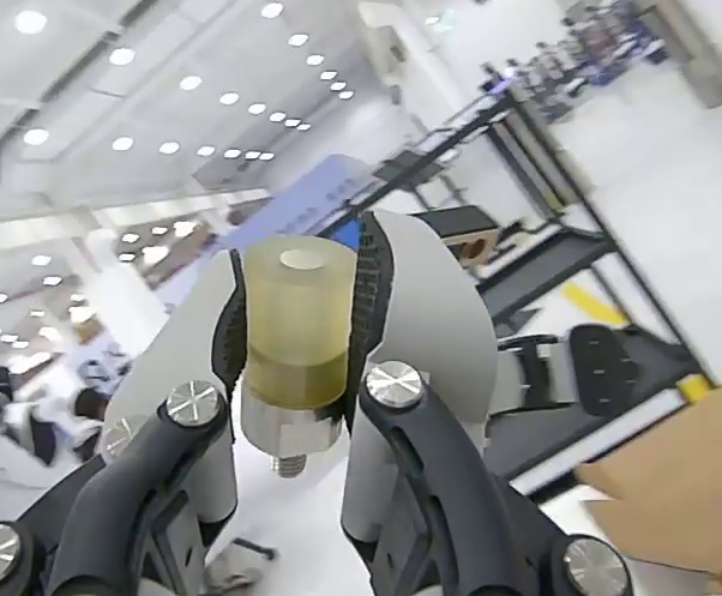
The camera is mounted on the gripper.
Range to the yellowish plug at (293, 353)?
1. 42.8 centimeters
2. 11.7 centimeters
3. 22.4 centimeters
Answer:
2. 11.7 centimeters
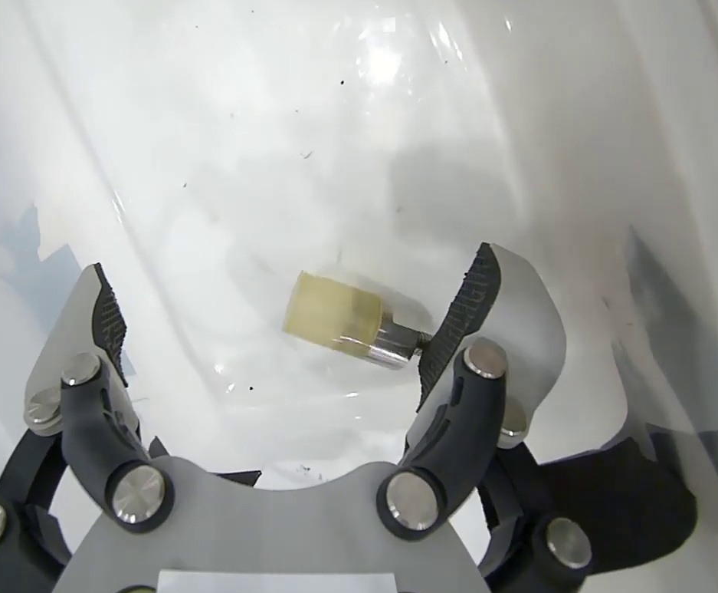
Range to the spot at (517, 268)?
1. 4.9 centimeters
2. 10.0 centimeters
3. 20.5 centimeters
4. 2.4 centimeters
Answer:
2. 10.0 centimeters
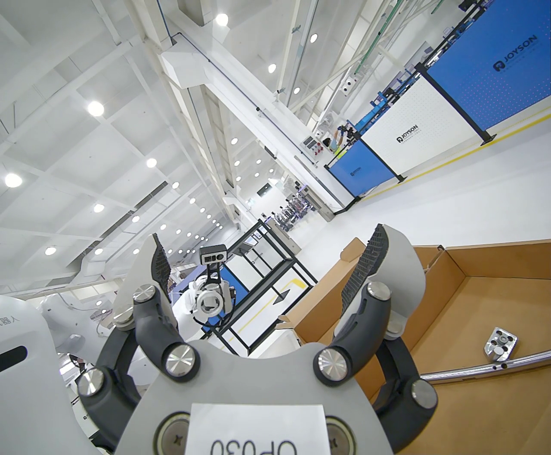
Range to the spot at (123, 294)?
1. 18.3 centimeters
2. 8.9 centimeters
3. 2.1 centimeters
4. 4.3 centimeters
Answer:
2. 8.9 centimeters
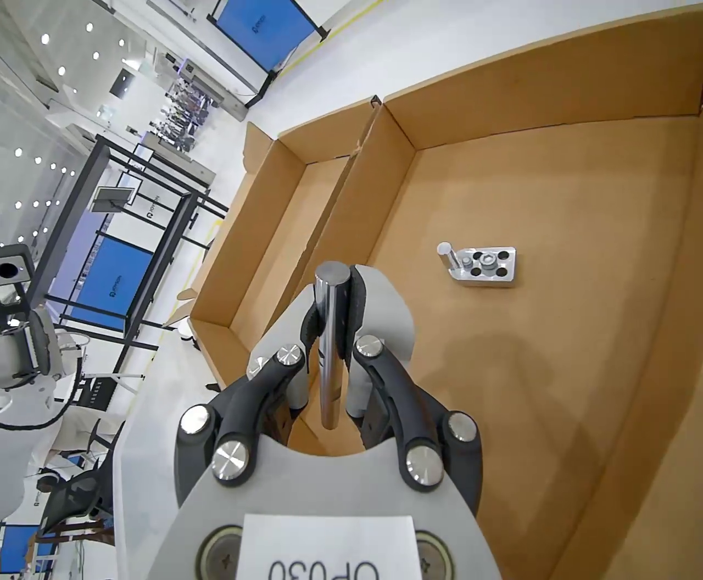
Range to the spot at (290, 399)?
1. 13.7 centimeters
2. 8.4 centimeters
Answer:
2. 8.4 centimeters
